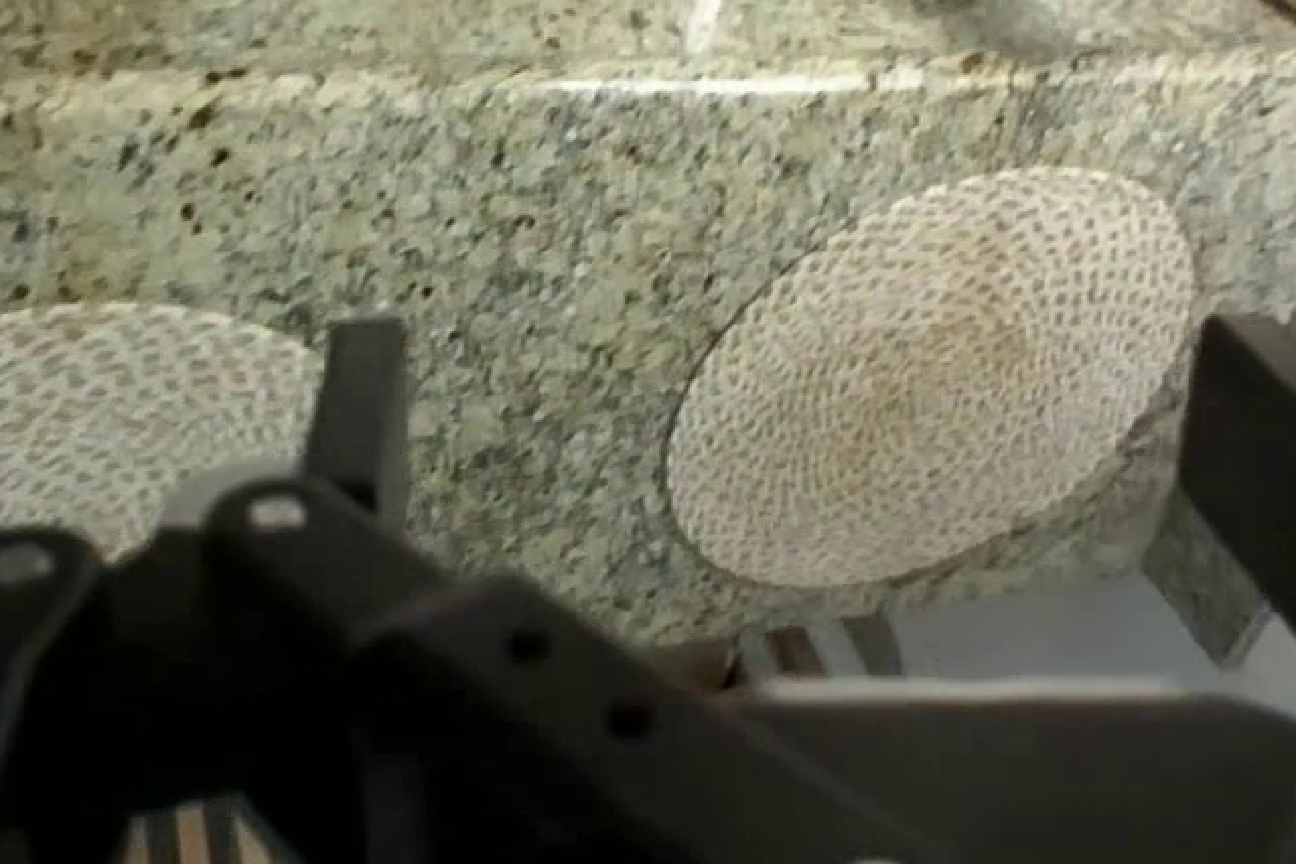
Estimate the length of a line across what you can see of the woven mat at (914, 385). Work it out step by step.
True size ≈ 37.6 cm
Opposite edges: (670, 508), (1190, 248)
Size in pixels = sqrt((1190 - 670)^2 + (508 - 248)^2) = 581 px
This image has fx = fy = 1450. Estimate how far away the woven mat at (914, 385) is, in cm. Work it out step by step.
Distance from the camera = focal length * true size / size in pixels = 1450 * 37.6 / 581 = 93.8 cm
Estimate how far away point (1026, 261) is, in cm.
89.4
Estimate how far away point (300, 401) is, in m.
0.785
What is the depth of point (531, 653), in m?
0.091
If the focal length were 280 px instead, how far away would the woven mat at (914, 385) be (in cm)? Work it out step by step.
Distance from the camera = focal length * true size / size in pixels = 280 * 37.6 / 581 = 18.1 cm
